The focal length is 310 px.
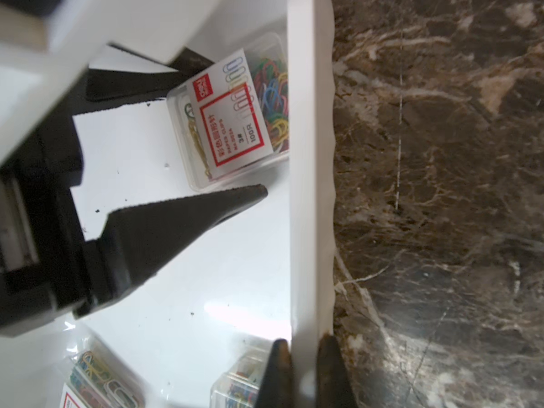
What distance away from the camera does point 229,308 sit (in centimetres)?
18.6

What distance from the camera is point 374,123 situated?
14.0 centimetres

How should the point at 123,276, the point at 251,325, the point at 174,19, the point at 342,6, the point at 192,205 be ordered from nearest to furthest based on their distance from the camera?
the point at 174,19
the point at 123,276
the point at 192,205
the point at 342,6
the point at 251,325

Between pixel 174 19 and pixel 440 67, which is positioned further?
pixel 440 67

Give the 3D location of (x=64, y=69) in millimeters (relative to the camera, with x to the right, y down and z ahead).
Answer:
(-35, -22, 55)

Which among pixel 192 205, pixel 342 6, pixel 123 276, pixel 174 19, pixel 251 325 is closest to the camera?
pixel 174 19

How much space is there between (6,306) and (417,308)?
144 mm

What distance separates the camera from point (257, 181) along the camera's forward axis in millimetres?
168

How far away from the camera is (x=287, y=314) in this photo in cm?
16.8

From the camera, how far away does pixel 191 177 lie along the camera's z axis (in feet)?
0.546

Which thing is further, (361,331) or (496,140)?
(361,331)

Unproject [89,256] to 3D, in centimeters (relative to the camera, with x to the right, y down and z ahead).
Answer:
(-5.4, 1.4, 10.0)

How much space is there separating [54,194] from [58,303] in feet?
0.095

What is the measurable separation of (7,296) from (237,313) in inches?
4.63

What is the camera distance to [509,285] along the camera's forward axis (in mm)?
120

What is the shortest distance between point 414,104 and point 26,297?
147mm

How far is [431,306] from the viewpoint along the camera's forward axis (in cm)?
13.6

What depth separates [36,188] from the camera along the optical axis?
0.309 ft

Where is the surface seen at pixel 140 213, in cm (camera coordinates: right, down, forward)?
(-4.0, 0.2, 10.1)

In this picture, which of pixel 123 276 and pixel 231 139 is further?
pixel 231 139

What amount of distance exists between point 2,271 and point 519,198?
0.554 ft

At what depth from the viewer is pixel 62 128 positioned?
9.5 cm

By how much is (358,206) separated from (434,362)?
0.245ft
